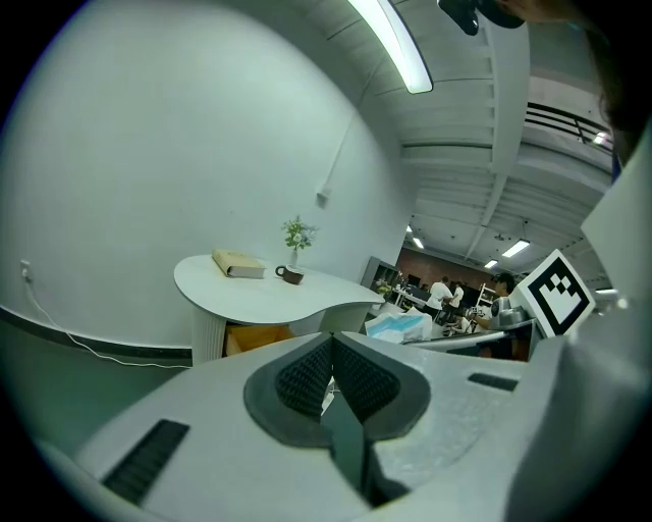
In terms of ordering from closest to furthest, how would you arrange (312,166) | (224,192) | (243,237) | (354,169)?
1. (224,192)
2. (243,237)
3. (312,166)
4. (354,169)

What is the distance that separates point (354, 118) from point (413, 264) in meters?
5.68

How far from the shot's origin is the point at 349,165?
3.784ft

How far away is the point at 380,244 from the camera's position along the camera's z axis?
75.57 inches

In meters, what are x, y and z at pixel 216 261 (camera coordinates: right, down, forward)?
(-0.453, 0.009, 0.546)

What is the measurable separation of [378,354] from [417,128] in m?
2.18

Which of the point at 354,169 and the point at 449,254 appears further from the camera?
the point at 449,254

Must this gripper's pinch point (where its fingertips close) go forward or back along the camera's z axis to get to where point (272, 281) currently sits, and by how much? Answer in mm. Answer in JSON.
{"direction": "forward", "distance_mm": 499}

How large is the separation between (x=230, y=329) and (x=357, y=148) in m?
1.49

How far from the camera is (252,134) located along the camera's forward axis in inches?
24.52

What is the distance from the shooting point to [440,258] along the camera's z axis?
5.00m

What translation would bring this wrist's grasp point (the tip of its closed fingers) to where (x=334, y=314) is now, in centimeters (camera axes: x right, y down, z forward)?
(3.8, 32.8, 91.2)

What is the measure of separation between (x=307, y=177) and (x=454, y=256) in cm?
616.2

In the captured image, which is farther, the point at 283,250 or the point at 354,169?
the point at 354,169

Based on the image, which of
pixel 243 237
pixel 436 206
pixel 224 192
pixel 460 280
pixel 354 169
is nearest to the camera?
pixel 224 192

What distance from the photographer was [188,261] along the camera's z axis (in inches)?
17.63

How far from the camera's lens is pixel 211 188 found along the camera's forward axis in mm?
598

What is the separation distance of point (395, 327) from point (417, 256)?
6355 mm

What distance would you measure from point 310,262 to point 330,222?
0.36 metres

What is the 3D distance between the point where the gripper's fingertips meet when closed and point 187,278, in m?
0.47

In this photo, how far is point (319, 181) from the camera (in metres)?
1.01

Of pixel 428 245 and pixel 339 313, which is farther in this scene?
pixel 428 245

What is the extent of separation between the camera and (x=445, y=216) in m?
2.86

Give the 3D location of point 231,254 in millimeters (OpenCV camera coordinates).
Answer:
(-411, -21, 594)

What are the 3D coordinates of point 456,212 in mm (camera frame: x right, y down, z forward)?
(2605, -946, 2501)

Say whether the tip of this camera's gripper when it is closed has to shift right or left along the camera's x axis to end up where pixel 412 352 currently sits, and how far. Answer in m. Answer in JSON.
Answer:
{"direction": "right", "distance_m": 0.038}

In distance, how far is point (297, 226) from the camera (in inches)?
31.25
